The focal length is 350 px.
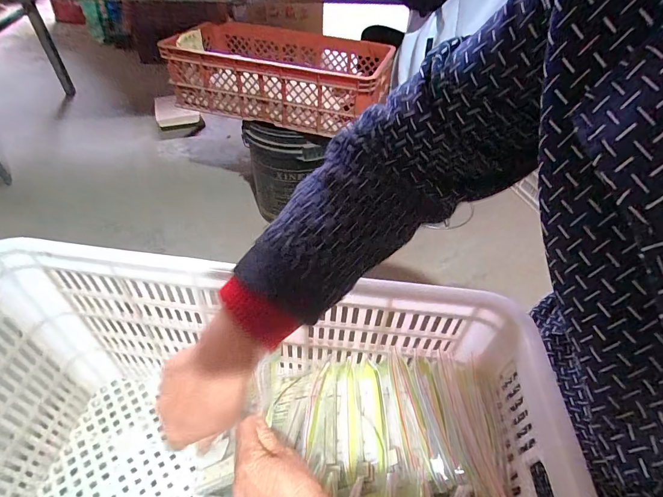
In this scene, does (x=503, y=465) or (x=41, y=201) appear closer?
(x=503, y=465)

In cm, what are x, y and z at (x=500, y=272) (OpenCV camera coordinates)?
(56.3, 7.9, 118.0)

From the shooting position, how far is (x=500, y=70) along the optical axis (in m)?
0.227

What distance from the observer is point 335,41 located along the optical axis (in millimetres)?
1155

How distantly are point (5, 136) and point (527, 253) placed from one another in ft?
6.779

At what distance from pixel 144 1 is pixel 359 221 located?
1.273 metres

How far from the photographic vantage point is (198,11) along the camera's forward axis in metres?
1.196

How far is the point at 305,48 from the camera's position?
1.182 metres

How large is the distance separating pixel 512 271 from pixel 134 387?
1120 millimetres

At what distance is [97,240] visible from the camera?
1.153 m

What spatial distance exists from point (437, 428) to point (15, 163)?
1869mm

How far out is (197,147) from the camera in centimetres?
171.2

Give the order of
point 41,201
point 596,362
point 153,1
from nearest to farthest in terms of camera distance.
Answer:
point 596,362, point 153,1, point 41,201

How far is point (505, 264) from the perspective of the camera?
1176 mm

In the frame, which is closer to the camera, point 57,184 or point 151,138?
point 57,184

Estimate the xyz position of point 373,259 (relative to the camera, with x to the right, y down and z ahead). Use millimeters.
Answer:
(38, 10, 319)

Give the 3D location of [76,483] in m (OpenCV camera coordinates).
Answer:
(-0.359, 0.330, 0.497)

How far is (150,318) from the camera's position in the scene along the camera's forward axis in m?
0.469

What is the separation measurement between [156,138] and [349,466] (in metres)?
1.797

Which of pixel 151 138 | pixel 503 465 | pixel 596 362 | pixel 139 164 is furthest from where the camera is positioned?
pixel 151 138

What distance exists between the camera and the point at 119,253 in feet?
1.305

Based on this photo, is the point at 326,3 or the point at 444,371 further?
the point at 326,3

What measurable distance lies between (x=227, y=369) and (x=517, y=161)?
27.8cm
